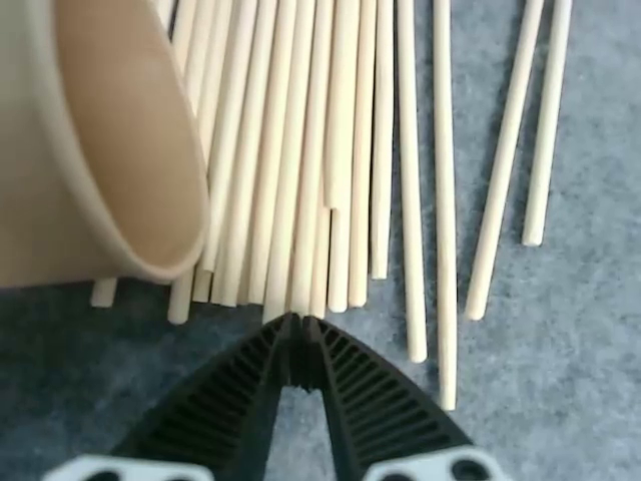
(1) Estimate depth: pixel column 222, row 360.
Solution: Roughly 104 mm.
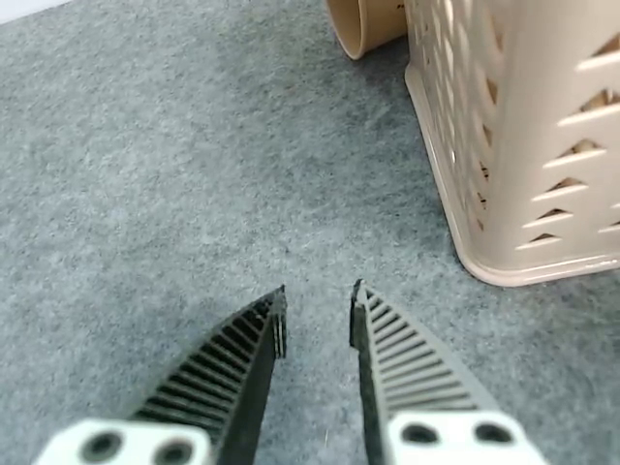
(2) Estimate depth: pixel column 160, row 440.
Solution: Roughly 72 mm.
